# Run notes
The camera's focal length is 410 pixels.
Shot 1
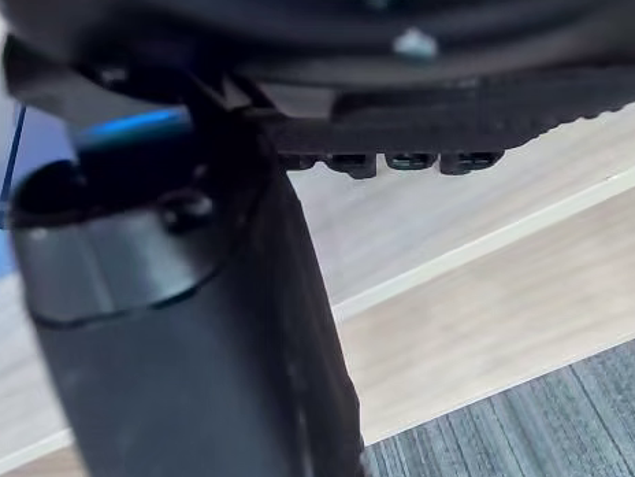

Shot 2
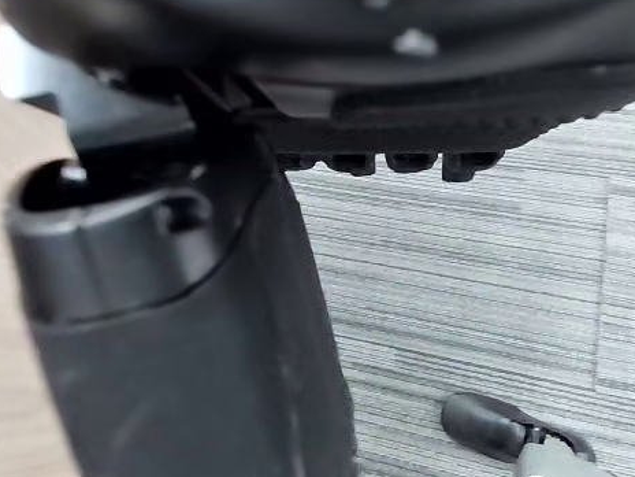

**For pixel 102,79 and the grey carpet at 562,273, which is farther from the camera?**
the grey carpet at 562,273

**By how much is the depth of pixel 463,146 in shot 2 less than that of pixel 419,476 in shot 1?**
507 millimeters

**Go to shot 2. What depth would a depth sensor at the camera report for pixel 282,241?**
~59 millimeters

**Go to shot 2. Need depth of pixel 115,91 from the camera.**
~54 millimeters

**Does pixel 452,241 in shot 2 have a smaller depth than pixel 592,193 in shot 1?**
no

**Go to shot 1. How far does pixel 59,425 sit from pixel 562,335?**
~560 millimeters

